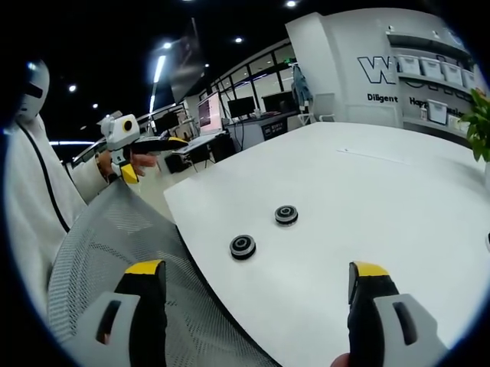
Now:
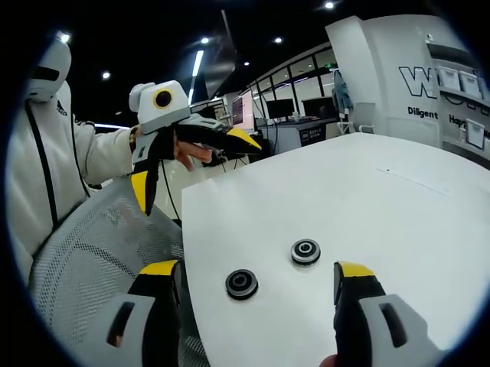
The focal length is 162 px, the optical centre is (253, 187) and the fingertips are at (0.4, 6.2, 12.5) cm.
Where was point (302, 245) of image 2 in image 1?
[283, 209]
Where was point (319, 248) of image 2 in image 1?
[296, 210]
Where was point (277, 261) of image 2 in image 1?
[264, 223]
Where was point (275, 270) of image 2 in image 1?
[264, 231]
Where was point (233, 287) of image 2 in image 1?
[236, 249]
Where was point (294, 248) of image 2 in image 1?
[276, 212]
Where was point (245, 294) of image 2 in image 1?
[246, 252]
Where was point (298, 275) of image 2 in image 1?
[282, 233]
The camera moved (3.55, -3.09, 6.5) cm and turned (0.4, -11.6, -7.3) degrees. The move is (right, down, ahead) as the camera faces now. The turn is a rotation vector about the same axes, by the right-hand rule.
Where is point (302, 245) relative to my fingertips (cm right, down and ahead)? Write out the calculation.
In image 1: (283, 209)
Lens distortion: too large to triangulate
Depth by eye ≈ 21.3 cm
Right of the camera ≈ 7.0 cm
Down from the camera ≈ 8.3 cm
Offset = (right, down, depth) − fingertips = (7.0, 8.3, 21.3) − (0.4, 6.2, 12.5) = (6.6, 2.1, 8.8) cm
Between the fingers? no
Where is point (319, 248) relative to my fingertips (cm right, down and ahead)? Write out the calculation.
In image 1: (296, 210)
Lens distortion: too large to triangulate
Depth by eye ≈ 20.1 cm
Right of the camera ≈ 9.2 cm
Down from the camera ≈ 8.5 cm
Offset = (right, down, depth) − fingertips = (9.2, 8.5, 20.1) − (0.4, 6.2, 12.5) = (8.8, 2.3, 7.6) cm
Between the fingers? no
